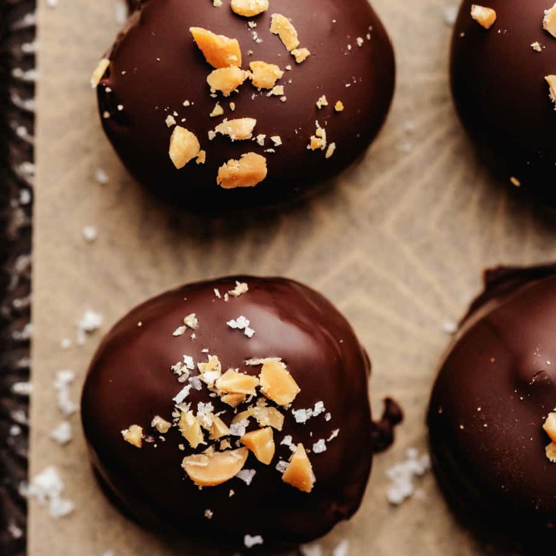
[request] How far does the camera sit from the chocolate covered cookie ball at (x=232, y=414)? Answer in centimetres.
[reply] approx. 24.3 cm
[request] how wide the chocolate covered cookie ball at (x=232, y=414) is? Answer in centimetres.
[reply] approx. 4.6 cm
